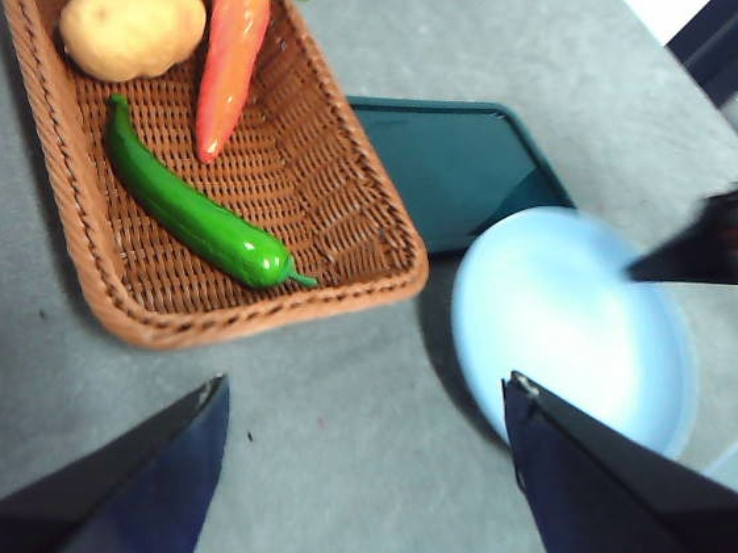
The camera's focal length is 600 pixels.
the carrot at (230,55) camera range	39.4 centimeters
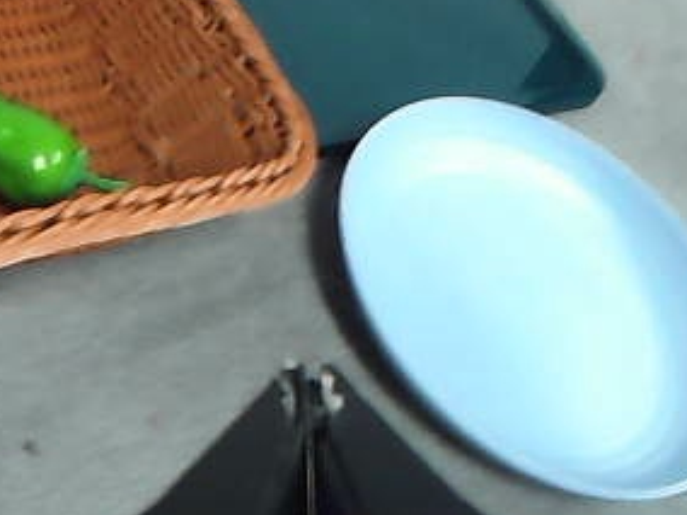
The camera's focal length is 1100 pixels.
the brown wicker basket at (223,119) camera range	41.3 centimeters
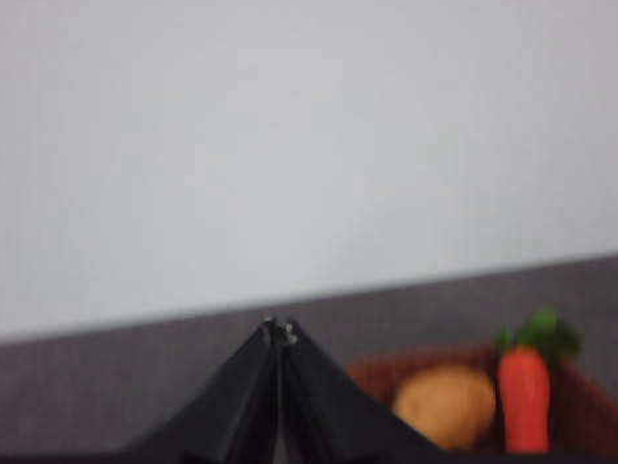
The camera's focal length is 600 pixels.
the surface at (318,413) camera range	9.0 centimeters
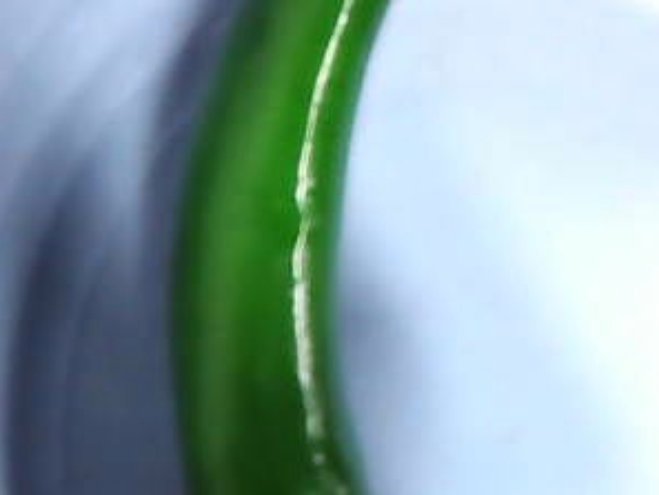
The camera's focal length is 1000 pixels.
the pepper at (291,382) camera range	12.1 centimeters
